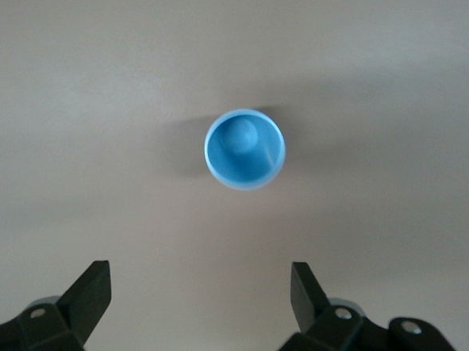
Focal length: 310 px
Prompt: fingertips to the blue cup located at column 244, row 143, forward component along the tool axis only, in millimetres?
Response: 243

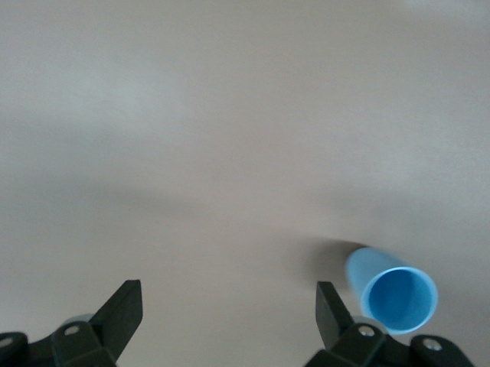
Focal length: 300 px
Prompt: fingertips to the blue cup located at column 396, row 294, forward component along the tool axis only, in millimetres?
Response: 186

